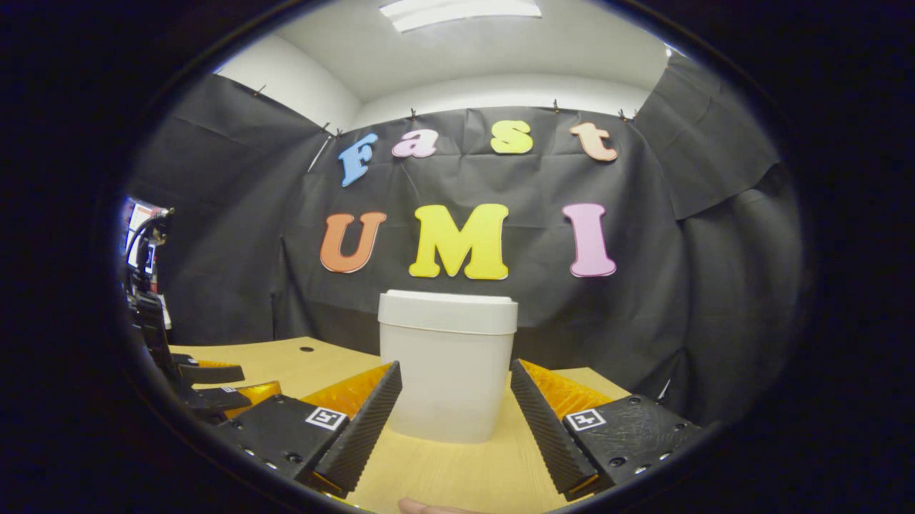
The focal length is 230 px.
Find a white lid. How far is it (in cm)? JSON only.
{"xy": [430, 311], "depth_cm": 27.9}
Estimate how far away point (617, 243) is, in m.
0.653
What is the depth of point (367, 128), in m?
1.088
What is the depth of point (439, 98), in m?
1.618
